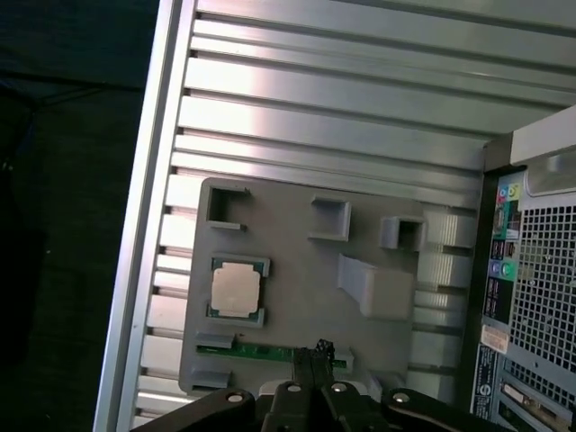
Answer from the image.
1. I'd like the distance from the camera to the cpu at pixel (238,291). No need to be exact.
33cm
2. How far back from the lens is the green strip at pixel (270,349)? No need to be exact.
33cm
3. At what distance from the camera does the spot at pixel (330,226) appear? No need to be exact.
35cm
